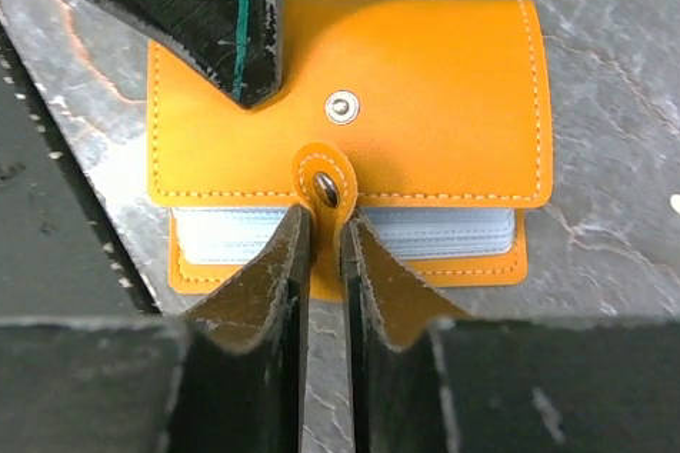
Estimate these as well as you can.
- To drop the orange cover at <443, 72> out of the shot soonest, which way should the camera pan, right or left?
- left
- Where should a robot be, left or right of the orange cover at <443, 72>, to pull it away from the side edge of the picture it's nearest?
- left
